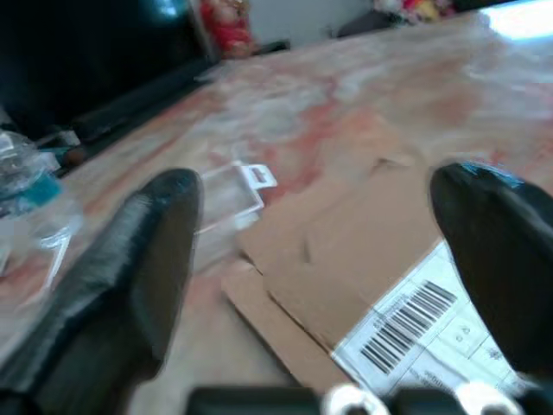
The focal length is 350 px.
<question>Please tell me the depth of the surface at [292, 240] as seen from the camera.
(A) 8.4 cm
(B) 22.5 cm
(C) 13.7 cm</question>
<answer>B</answer>
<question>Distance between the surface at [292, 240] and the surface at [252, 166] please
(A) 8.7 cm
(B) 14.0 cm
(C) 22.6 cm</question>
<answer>B</answer>
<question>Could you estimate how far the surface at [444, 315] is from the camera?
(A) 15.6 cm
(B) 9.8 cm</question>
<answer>A</answer>
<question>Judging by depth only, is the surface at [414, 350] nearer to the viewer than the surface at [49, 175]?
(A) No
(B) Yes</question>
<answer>B</answer>
